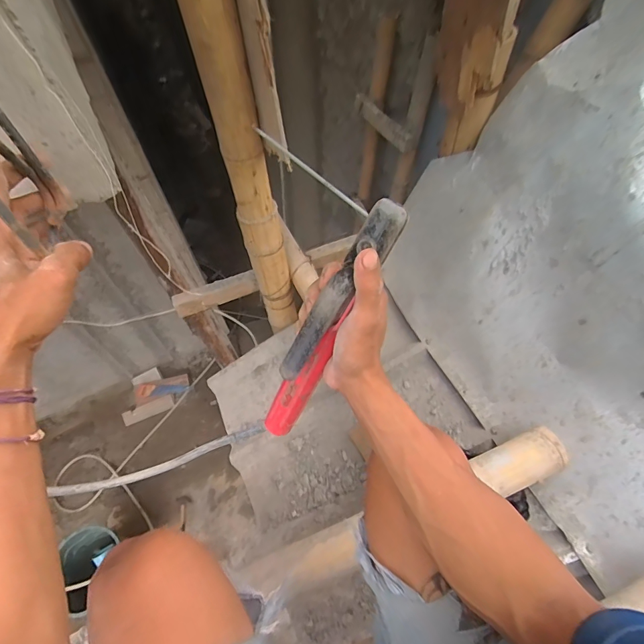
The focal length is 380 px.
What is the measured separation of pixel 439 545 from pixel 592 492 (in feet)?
2.062

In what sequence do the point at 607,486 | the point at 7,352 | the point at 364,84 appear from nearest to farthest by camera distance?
the point at 7,352, the point at 607,486, the point at 364,84

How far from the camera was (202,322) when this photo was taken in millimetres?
1502

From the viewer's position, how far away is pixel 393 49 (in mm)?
1545

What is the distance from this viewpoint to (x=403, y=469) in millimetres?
333

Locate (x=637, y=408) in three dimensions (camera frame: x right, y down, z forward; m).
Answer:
(0.583, 0.161, 0.722)

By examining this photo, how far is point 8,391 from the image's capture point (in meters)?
0.254

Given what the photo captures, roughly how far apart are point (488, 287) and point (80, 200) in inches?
30.90

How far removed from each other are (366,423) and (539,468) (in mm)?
551

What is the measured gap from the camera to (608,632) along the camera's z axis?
249 mm

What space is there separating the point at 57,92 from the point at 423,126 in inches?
52.92

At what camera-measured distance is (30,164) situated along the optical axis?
0.297 metres

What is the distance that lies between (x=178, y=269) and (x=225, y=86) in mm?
731

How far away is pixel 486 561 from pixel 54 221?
44.1 cm

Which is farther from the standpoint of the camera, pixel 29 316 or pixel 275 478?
pixel 275 478

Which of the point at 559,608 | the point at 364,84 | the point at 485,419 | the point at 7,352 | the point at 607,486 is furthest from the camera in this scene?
the point at 364,84

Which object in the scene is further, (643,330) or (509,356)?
(509,356)

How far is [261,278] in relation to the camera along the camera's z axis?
1044 mm

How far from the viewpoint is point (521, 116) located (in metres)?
0.810

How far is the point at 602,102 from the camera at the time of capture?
2.302 ft

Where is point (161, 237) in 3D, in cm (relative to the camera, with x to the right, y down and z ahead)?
(-46.5, -24.3, 111.0)

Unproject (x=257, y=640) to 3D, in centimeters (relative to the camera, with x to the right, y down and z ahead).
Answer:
(-6.4, 31.8, 37.2)

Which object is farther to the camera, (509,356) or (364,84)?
(364,84)
